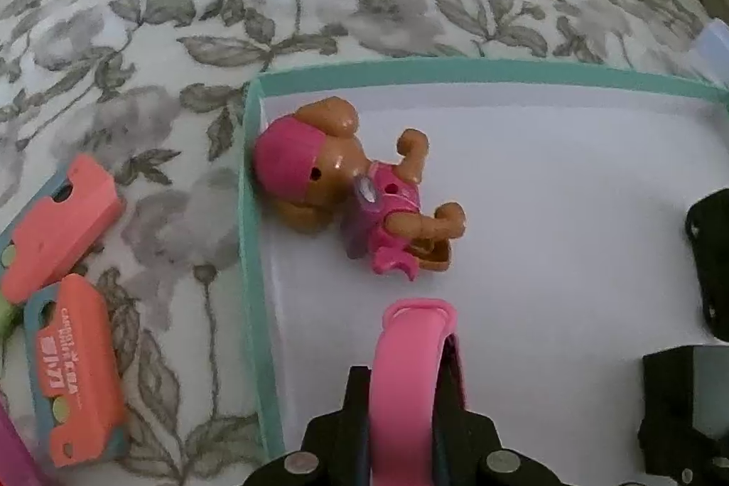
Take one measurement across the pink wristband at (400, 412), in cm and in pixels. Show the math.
Actual span ≈ 1.5 cm
Edges: (369, 409), (432, 415)
Span in the image = √((432 − 369)² + (415 − 409)²) = 63 px
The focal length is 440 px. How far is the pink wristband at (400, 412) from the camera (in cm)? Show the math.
Depth = focal length × actual span ÷ span in the image = 440 × 1.5 ÷ 63 = 10.5 cm
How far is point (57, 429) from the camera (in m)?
0.11
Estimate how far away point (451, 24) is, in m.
0.23
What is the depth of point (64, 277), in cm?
13.2
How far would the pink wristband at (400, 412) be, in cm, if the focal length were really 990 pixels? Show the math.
Depth = focal length × actual span ÷ span in the image = 990 × 1.5 ÷ 63 = 23.6 cm
